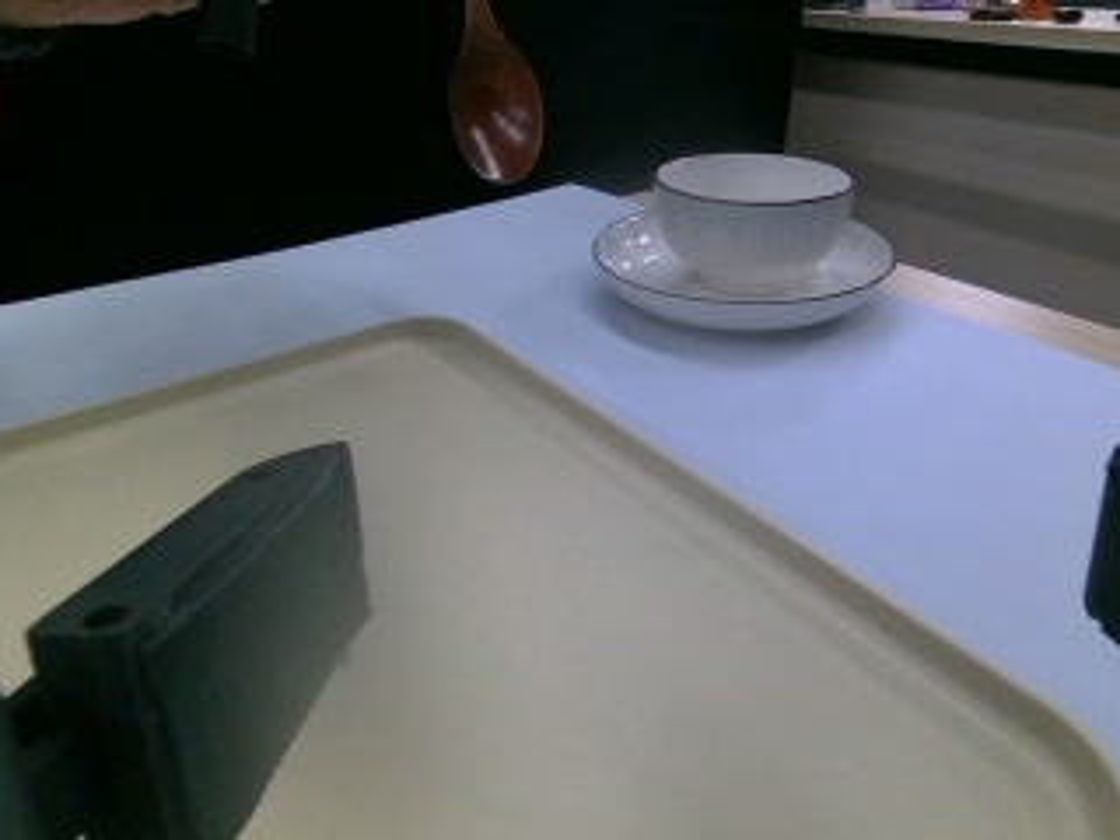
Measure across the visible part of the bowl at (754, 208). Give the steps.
Actual size ≈ 10.0 cm
Edge pixels: (663, 225), (845, 225)
Size in the image = 845 - 663 = 182 px
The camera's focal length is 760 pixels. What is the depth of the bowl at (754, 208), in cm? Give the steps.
Depth = focal length · actual size / size in the image = 760 · 10.0 / 182 = 41.8 cm
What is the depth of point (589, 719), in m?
0.21
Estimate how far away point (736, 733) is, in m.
0.21
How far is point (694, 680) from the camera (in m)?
0.22
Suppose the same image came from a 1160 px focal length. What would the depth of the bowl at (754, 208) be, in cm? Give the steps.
Depth = focal length · actual size / size in the image = 1160 · 10.0 / 182 = 63.7 cm
